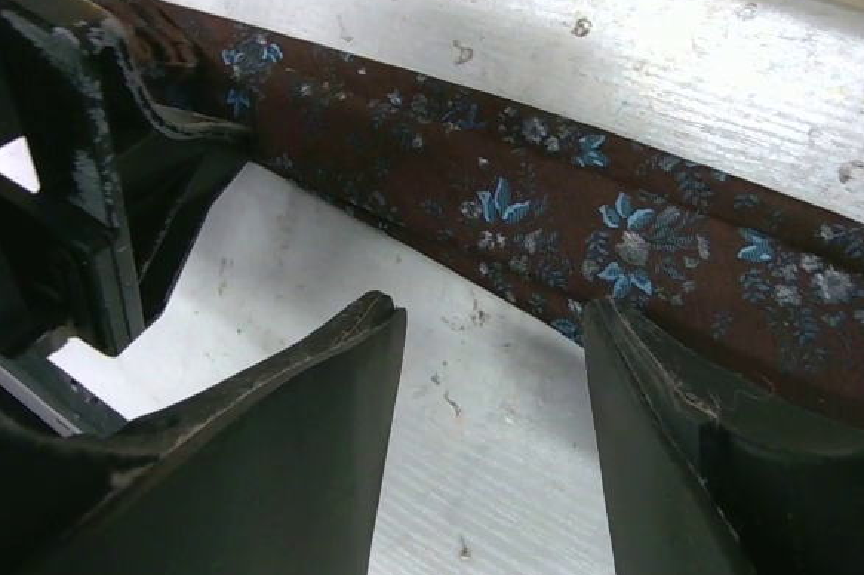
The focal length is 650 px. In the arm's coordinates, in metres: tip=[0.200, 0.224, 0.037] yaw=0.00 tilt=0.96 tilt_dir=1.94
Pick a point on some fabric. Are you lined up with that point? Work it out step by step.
Fabric: pixel (571, 217)
Where the gripper would land if lowered straight down: (539, 294)
Error right in the picture ≈ 0.010 m
Error up in the picture ≈ 0.021 m
Picture right, in the arm's axes = (cos(yaw), sin(yaw)) = (cos(0.00), sin(0.00)) = (1.000, 0.000)
Picture up, in the arm's axes = (-sin(yaw), cos(yaw)) = (0.000, 1.000)
Move = error right × picture right + error up × picture up = 0.010 × (1.000, 0.000) + 0.021 × (0.000, 1.000) = (0.010, 0.021) m
New position = tip + move = (0.200, 0.224) + (0.010, 0.021) = (0.210, 0.245) m
Length of the move = √(0.010² + 0.021²) = 0.023 m
Lined up (within 0.02 m)? 0.023 ≥ 0.02, so no
